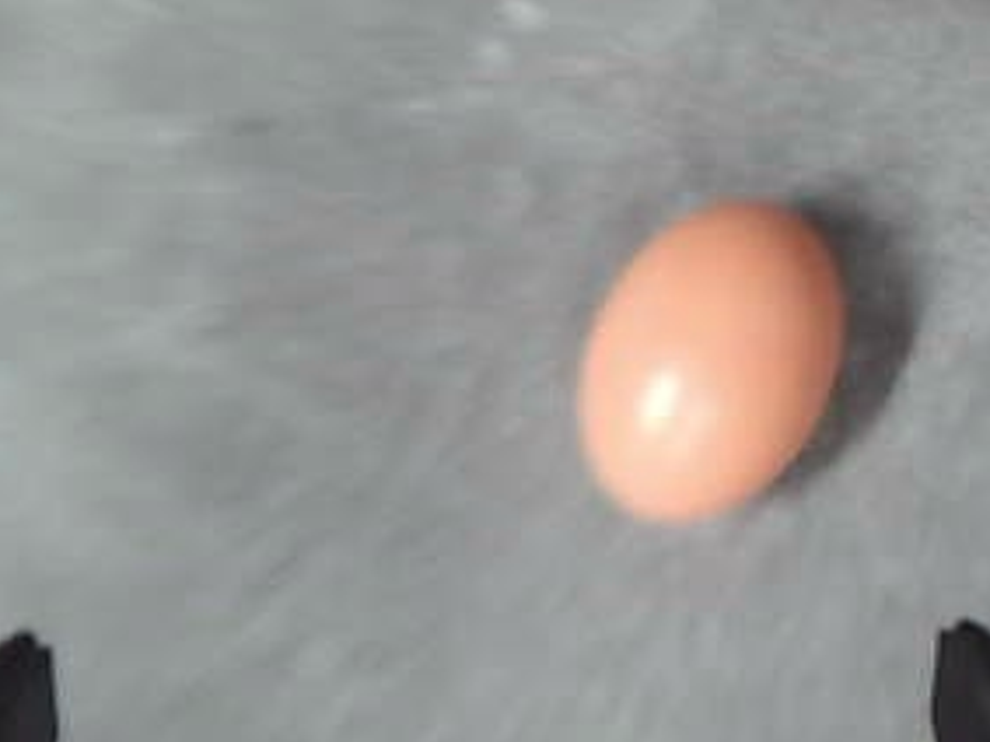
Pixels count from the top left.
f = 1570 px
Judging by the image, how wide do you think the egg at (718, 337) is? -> 4.5 cm
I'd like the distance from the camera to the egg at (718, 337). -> 26.6 cm
